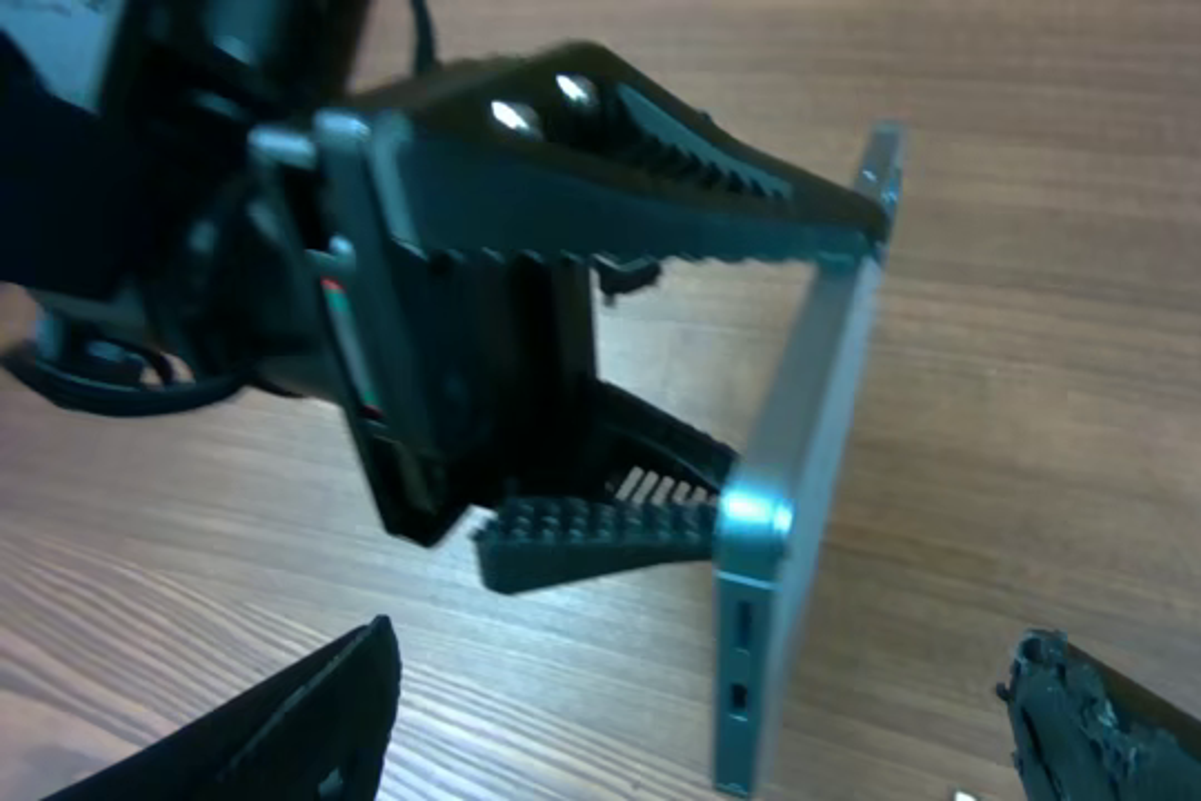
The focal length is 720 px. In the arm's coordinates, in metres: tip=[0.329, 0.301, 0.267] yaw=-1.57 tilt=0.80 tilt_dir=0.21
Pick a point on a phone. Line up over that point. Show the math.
Phone: at (777, 446)
Spot straight below the gripper: (704, 663)
Error right in the image ≈ 0.011 m
Error up in the image ≈ 0.026 m
Image right, in the arm's axes = (cos(yaw), sin(yaw)) = (cos(-1.57), sin(-1.57)) = (0.001, -1.000)
Image up, in the arm's axes = (-sin(yaw), cos(yaw)) = (1.000, 0.001)
Move = error right × image right + error up × image up = 0.011 × (0.001, -1.000) + 0.026 × (1.000, 0.001) = (0.026, -0.011) m
Target = tip + move = (0.329, 0.301) + (0.026, -0.011) = (0.355, 0.290) m
Distance to move = √(0.026² + (-0.011)²) = 0.028 m
Lined up before moving (within 0.02 m)? 0.028 ≥ 0.02, so no
